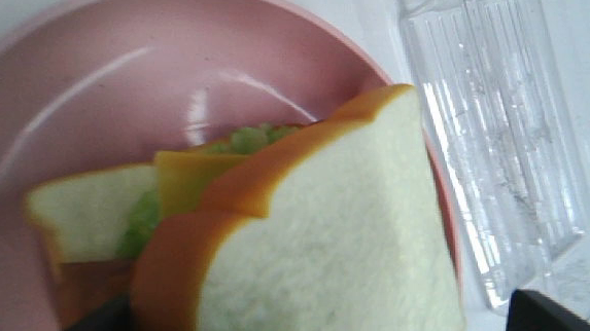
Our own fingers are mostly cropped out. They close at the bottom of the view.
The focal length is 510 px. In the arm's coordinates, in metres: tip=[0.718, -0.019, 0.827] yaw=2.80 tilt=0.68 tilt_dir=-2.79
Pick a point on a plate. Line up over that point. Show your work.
Plate: at (134, 69)
Where the gripper would land: (197, 286)
Offset right in the picture: about -0.027 m
Offset up in the picture: about 0.078 m
Picture right, in the arm's axes = (cos(yaw), sin(yaw)) = (cos(2.80), sin(2.80)) = (-0.942, 0.335)
Picture up, in the arm's axes = (-sin(yaw), cos(yaw)) = (-0.335, -0.942)
Move = offset right * picture right + offset up * picture up = -0.027 * (-0.942, 0.335) + 0.078 * (-0.335, -0.942) = (-0.001, -0.083) m
Target = tip + move = (0.718, -0.019) + (-0.001, -0.083) = (0.717, -0.102) m
Length of the move = sqrt((-0.001)^2 + (-0.083)^2) = 0.083 m
Lined up before the move (within 0.02 m)? 0.083 >= 0.02, so no
